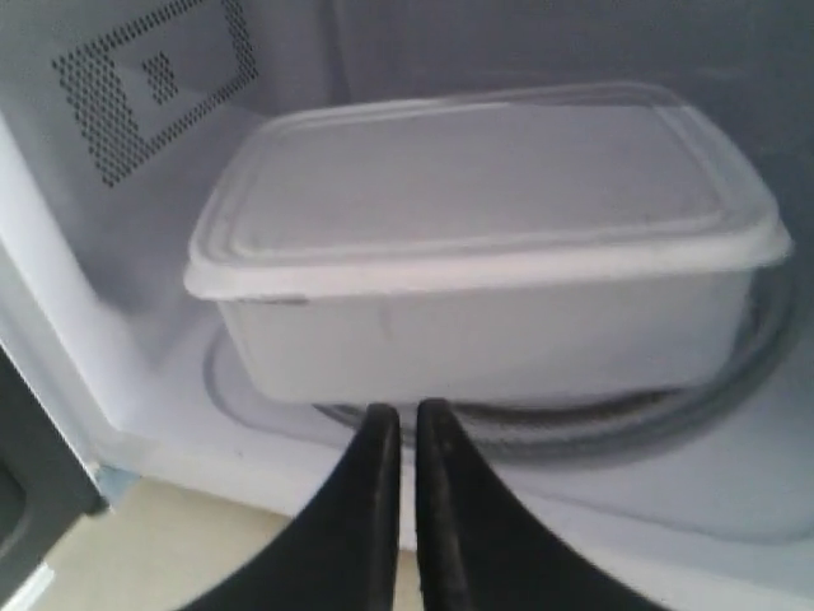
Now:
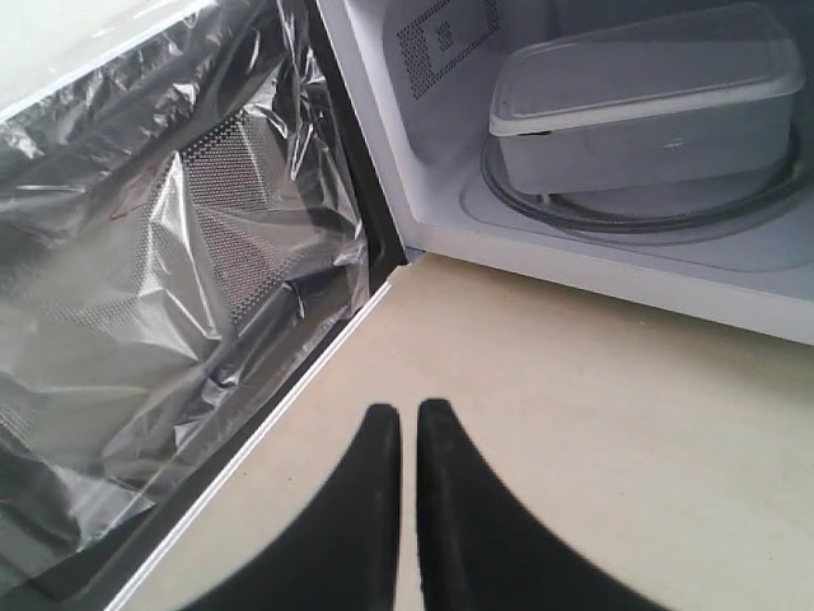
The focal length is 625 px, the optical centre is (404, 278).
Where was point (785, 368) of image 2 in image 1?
out of view
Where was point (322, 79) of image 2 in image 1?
out of view
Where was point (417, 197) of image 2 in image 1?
[112, 380]
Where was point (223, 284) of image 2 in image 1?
out of view
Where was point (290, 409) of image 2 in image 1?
out of view
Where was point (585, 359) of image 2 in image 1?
out of view
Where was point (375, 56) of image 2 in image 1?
out of view
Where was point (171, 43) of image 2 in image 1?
out of view
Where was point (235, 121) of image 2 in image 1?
out of view
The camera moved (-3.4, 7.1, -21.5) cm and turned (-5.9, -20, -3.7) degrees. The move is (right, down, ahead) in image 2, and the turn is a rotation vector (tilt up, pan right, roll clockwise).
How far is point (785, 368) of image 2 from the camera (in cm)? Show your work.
Same point in image 1: out of view, so can't triangulate
Depth by eye ≈ 36.7 cm
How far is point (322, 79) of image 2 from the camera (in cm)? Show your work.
Same point in image 1: out of view, so can't triangulate
Depth by eye ≈ 40.0 cm
